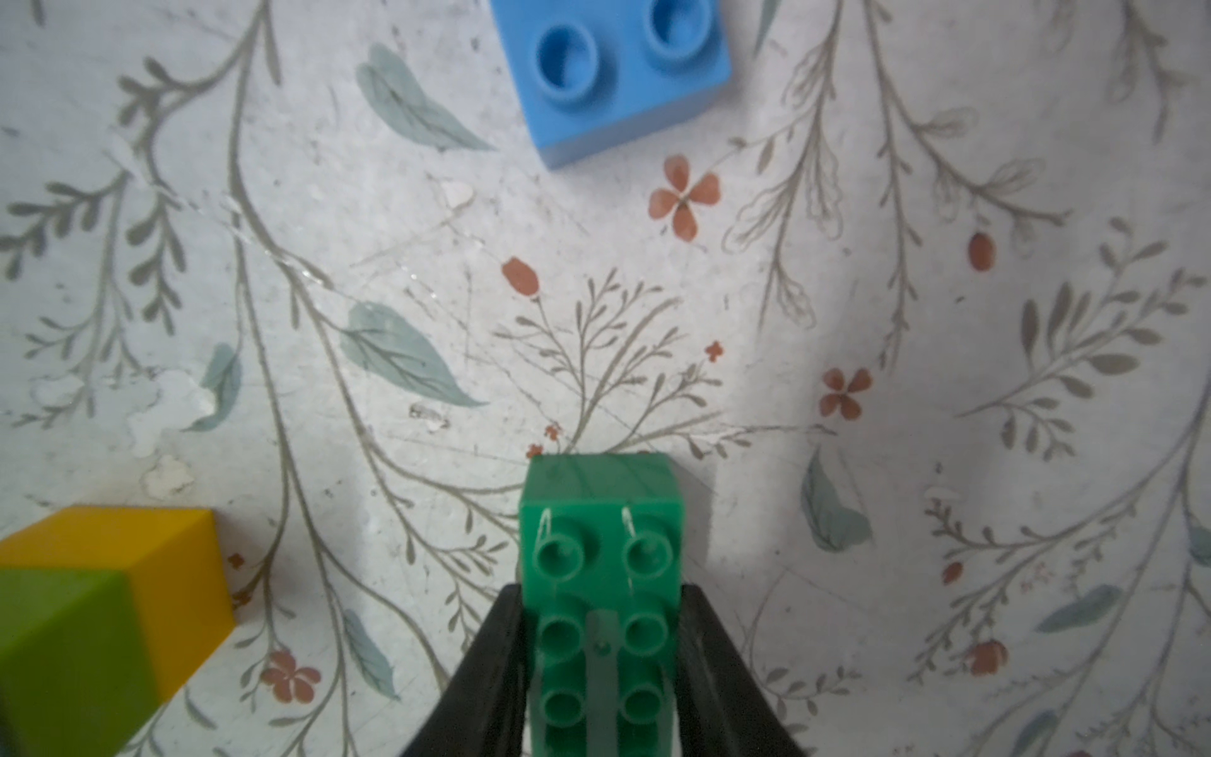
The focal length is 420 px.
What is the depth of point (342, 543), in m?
0.101
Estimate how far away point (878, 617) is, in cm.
11.2
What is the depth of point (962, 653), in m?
0.116
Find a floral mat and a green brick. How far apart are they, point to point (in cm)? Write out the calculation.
Floral mat: at (393, 262), depth ≈ 8.7 cm
Green brick: at (599, 525), depth ≈ 7.9 cm
Offset across the image ≈ 6.4 cm
Depth offset = 8.7 − 7.9 = 0.8 cm
Distance = √(offset across the image² + depth offset²) = √(6.4² + 0.8²) = 6.4 cm
